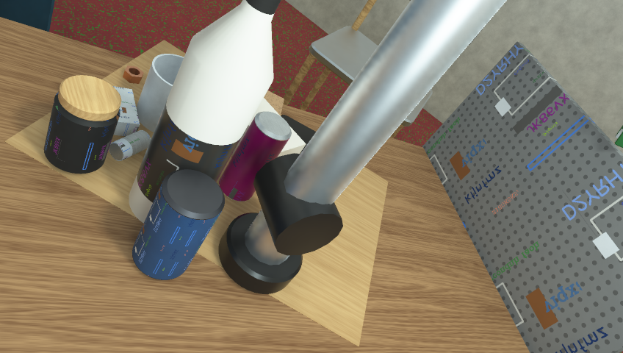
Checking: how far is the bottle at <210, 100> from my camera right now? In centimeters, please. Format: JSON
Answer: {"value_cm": 44.1}
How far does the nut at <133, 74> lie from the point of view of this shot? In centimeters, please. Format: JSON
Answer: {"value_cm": 71.7}
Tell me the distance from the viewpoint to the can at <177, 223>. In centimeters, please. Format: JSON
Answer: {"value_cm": 45.5}
